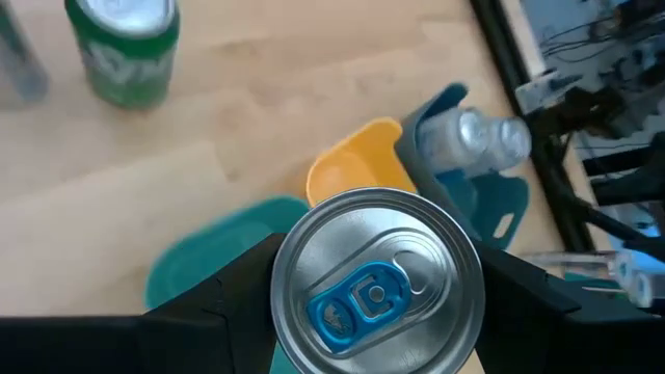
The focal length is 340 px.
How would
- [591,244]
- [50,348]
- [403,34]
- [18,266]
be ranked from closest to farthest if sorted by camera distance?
1. [50,348]
2. [18,266]
3. [403,34]
4. [591,244]

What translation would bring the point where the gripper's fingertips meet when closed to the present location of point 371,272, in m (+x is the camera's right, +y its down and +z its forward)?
(-0.001, 0.001, -0.027)

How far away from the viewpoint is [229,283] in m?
0.069

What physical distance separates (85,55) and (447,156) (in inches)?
13.35

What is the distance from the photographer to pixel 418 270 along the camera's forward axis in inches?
3.30

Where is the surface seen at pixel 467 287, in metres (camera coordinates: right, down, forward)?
(0.032, 0.024, 0.082)

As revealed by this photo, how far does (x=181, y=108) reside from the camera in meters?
0.333

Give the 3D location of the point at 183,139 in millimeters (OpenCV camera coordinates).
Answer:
(-150, -49, 330)

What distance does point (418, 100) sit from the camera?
0.514 m

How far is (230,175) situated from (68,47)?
0.176m

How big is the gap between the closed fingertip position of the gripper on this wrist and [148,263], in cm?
26.5

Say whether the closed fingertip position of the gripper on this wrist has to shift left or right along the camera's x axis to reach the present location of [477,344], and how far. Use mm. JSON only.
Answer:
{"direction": "right", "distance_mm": 25}

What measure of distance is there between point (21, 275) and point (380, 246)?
30.9 centimetres

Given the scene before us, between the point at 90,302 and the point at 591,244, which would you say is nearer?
the point at 90,302

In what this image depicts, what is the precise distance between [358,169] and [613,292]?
429mm

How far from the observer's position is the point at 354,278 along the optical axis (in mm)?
82

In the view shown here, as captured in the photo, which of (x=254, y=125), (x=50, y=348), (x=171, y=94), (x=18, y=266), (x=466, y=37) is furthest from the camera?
(x=466, y=37)

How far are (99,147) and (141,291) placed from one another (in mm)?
133

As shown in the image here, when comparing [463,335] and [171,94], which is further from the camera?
[171,94]

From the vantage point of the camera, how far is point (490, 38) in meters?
0.634

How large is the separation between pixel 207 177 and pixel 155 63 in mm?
125

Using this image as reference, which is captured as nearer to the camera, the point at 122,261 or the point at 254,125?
the point at 122,261

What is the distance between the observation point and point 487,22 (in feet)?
2.063

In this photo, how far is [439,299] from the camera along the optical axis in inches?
3.23

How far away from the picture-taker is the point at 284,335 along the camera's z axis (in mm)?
80

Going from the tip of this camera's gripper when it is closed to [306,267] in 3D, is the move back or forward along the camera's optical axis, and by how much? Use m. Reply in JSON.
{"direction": "back", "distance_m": 0.025}

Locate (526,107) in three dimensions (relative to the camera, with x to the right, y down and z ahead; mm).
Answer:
(365, -158, 639)
